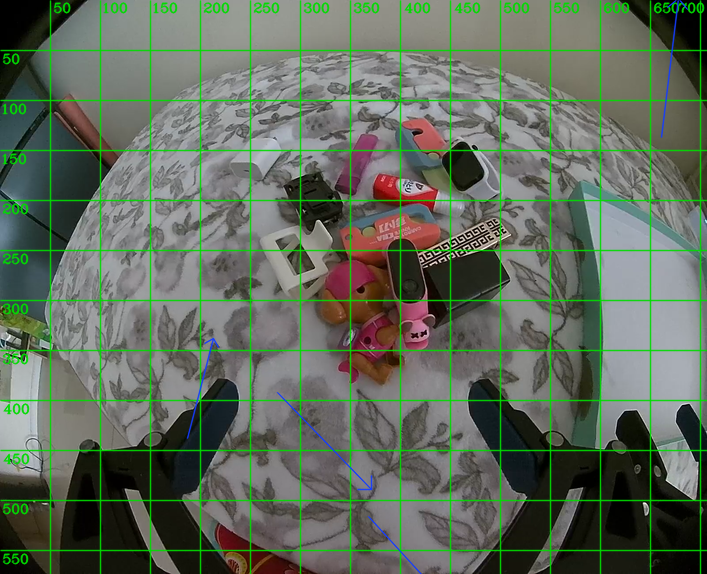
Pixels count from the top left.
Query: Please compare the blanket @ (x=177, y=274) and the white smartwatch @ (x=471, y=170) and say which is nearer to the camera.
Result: white smartwatch
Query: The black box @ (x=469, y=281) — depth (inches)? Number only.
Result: 6
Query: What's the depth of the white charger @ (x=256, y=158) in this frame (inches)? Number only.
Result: 9
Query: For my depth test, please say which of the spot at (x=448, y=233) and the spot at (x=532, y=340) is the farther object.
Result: spot at (x=448, y=233)
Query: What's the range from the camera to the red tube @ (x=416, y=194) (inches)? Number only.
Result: 8
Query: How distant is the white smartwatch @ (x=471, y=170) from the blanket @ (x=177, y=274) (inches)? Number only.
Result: 11
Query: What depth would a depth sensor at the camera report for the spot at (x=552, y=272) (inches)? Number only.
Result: 7
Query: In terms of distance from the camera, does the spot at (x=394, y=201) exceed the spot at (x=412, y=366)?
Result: yes
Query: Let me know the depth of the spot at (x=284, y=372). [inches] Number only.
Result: 7
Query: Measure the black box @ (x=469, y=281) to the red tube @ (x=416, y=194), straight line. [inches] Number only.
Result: 3
